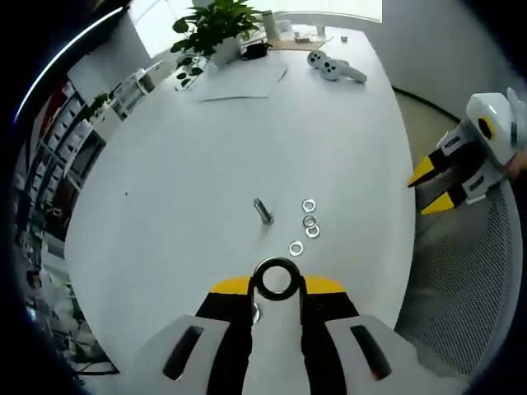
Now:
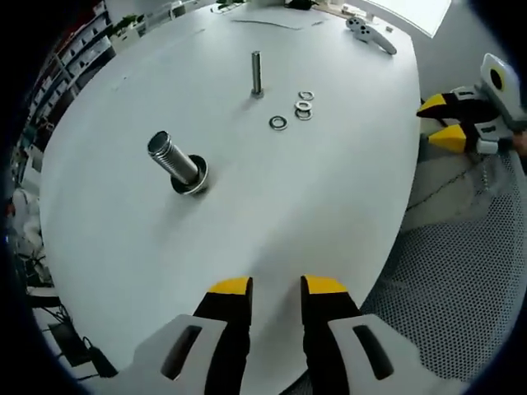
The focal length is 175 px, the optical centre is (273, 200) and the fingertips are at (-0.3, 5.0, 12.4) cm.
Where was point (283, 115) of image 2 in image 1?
[297, 241]
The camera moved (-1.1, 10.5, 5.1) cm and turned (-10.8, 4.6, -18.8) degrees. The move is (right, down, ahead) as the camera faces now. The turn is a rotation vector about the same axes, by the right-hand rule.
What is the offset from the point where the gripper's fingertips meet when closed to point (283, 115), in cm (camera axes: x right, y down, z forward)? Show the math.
Same point in image 1: (297, 241)
Lens distortion: too large to triangulate
Depth ~ 17.5 cm
Right of the camera ~ 1.1 cm
Down from the camera ~ -9.3 cm
Offset = (right, down, depth) - fingertips = (1.1, -9.3, 17.5) - (-0.3, 5.0, 12.4) = (1.4, -14.3, 5.1) cm
Would closing now pinch that exact spot? no
